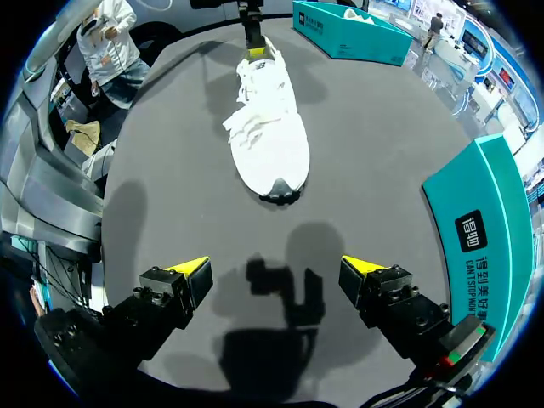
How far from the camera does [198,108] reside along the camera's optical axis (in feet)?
1.056

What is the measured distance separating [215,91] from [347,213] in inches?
14.36

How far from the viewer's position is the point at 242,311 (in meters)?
0.189

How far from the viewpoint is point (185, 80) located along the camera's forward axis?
37.6 centimetres

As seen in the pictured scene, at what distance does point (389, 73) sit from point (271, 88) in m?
0.451

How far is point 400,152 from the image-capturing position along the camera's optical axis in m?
0.262

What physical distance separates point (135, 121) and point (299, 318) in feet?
1.778

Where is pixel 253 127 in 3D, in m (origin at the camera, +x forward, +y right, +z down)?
(0.209, -0.027, -0.083)

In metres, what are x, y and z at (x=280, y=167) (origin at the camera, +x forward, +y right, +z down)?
(0.202, 0.006, -0.032)

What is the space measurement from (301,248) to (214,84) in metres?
0.398

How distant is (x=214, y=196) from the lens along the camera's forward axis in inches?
9.72

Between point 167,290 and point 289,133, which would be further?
point 289,133

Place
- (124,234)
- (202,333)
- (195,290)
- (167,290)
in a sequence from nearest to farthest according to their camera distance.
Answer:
1. (167,290)
2. (195,290)
3. (202,333)
4. (124,234)

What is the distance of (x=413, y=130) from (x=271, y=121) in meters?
0.311

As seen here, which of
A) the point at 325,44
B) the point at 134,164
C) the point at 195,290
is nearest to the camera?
the point at 195,290

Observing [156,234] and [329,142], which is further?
[329,142]

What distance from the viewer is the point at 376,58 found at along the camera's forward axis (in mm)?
375

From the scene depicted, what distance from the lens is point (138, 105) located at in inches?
14.21

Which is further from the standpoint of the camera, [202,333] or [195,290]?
[202,333]

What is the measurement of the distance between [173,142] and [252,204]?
0.664 feet

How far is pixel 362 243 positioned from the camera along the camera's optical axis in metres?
0.213

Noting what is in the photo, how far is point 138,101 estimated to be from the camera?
37.1cm

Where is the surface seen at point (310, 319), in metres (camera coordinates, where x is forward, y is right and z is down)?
(0.182, 0.043, 0.153)
